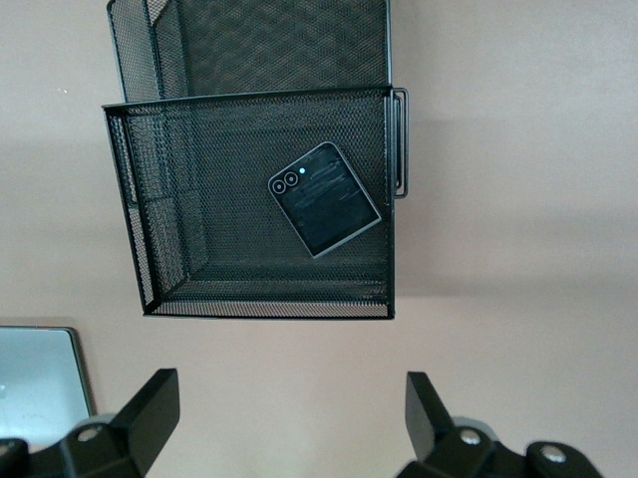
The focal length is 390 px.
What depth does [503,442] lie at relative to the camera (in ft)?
1.75

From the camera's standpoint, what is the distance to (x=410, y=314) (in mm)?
504

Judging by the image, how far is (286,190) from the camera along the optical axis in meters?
0.34

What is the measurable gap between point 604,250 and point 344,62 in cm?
37.4

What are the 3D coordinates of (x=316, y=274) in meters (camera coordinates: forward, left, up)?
(0.487, 0.006, -0.043)

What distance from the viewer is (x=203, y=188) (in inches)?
19.21

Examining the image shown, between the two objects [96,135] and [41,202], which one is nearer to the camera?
[96,135]

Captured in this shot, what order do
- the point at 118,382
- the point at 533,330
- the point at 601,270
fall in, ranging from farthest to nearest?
the point at 118,382 → the point at 533,330 → the point at 601,270

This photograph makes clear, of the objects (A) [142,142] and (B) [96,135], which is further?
(B) [96,135]

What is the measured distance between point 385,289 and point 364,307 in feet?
0.15

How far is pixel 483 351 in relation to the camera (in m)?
0.50

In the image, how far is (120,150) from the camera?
0.35 m

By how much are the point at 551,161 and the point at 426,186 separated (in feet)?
0.46

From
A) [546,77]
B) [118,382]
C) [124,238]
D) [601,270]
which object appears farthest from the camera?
[118,382]

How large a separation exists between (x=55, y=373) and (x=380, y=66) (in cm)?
65.9

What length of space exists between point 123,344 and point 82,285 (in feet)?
0.35

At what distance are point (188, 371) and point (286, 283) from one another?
26.3 cm

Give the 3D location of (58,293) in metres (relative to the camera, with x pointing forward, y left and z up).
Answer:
(0.574, 0.395, -0.079)

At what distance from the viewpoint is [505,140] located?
434 mm

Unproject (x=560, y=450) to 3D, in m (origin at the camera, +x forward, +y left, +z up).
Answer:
(0.095, -0.060, -0.052)

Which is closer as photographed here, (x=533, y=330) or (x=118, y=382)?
(x=533, y=330)

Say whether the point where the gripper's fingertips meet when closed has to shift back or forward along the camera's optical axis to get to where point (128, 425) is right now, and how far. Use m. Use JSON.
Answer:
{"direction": "back", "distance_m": 0.051}

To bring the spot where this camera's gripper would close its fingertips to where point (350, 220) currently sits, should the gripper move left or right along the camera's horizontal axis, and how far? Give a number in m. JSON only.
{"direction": "right", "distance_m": 0.036}

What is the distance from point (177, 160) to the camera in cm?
43.8

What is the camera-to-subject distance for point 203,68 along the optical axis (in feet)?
1.50

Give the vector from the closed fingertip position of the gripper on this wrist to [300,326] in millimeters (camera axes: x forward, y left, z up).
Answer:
(367, 18, -58)

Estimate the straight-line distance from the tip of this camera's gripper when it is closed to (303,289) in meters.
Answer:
0.25
